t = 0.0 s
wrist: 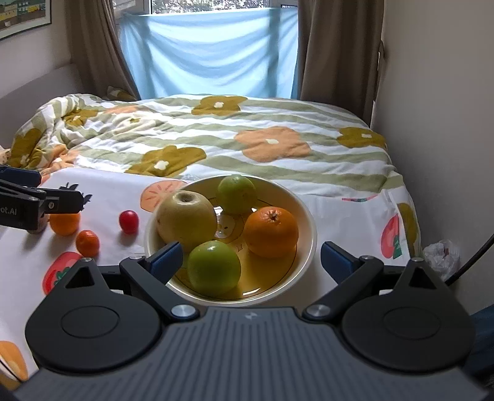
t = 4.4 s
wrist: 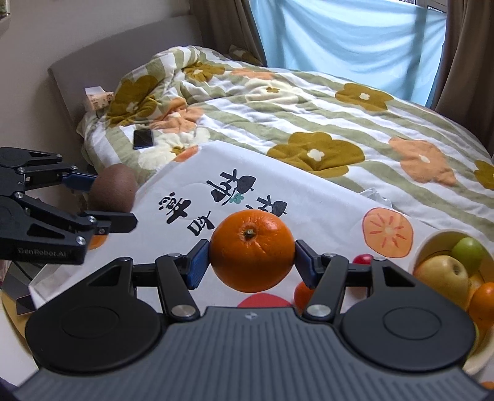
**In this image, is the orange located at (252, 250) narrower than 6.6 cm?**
yes

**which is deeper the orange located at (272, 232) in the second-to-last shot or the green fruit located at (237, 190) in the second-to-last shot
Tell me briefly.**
The more distant is the green fruit.

